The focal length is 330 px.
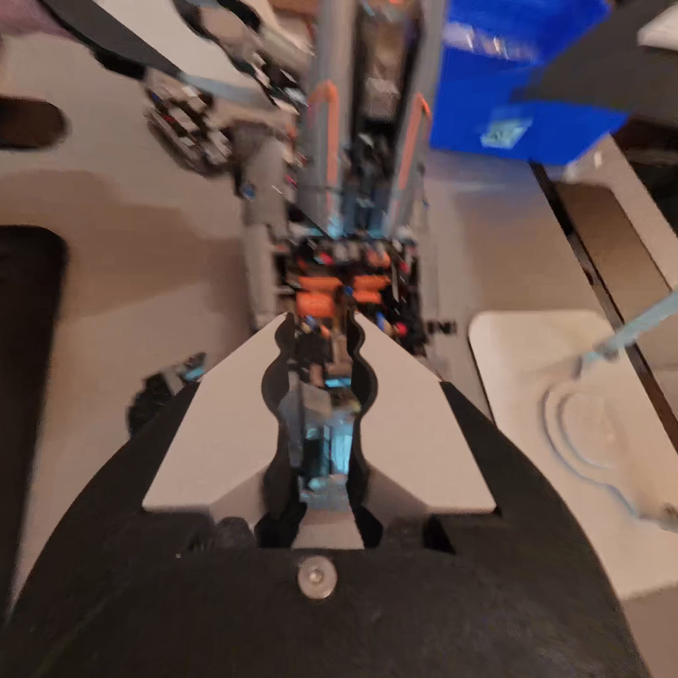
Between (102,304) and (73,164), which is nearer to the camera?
(102,304)

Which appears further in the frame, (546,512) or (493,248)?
(493,248)

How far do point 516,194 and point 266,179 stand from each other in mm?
348

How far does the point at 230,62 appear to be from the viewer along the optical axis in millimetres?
184

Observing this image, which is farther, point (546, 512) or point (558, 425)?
point (558, 425)

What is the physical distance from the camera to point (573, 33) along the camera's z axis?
466 millimetres

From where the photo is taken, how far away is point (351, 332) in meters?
0.125

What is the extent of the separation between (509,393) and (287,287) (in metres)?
0.216

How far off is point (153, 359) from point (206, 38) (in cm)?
19.6

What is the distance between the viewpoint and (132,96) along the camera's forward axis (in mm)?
329

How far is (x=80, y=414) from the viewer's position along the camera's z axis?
206mm

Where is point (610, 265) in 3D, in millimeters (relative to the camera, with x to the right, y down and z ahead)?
(307, -82, 399)

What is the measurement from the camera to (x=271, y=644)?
41 millimetres

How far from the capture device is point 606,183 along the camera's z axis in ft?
1.542

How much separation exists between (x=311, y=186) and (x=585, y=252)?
1.265ft

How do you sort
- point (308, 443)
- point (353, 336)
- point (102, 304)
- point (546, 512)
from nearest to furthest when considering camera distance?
point (546, 512) < point (353, 336) < point (308, 443) < point (102, 304)

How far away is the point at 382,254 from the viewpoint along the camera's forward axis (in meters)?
0.176

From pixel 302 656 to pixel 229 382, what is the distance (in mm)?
64

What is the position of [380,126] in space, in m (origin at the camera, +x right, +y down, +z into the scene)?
(0.017, -0.093, 0.149)

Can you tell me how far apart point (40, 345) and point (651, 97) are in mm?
427

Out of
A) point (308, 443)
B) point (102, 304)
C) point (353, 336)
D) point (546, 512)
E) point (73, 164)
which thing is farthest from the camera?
point (73, 164)

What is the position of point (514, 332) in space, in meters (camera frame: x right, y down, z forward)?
(0.163, -0.005, 0.321)

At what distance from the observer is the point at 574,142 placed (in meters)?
0.428
